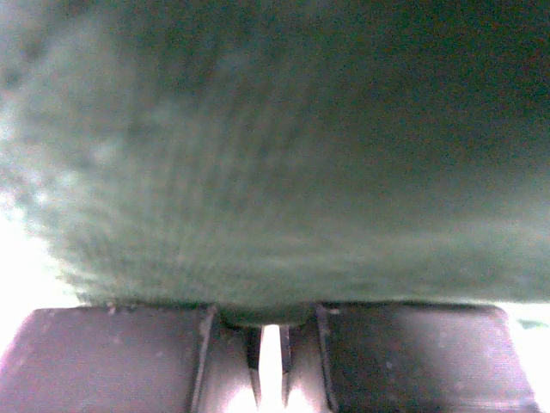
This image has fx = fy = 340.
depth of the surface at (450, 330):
1.2 inches
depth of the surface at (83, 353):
1.2 inches
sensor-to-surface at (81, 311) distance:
1.3 inches
